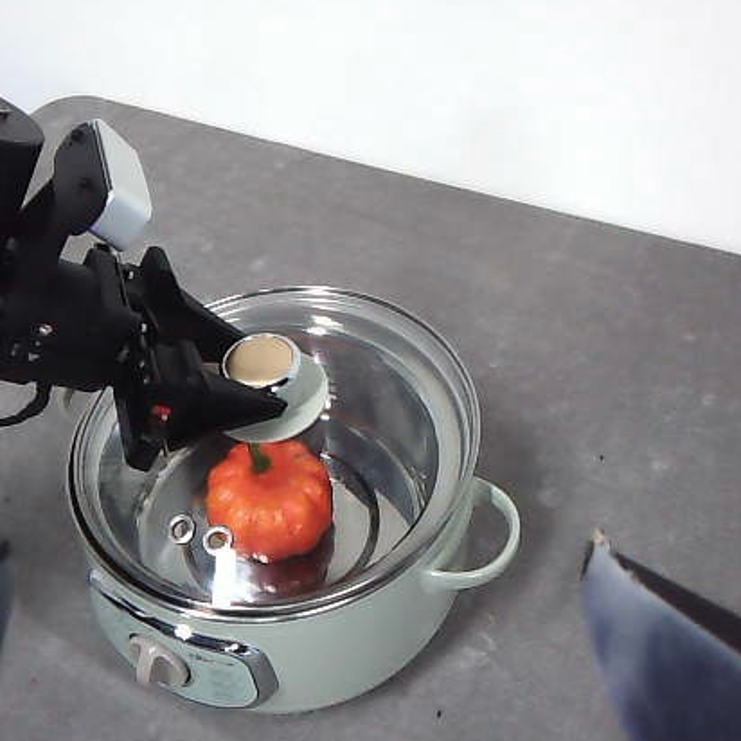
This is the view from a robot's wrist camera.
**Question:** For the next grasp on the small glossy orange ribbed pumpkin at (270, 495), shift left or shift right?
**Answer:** left

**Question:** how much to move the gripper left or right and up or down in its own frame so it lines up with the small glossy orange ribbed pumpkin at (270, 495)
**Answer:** Left by 1.8 centimetres; down by 15.9 centimetres

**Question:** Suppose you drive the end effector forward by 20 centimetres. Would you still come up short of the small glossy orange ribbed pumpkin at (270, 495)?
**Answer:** Yep

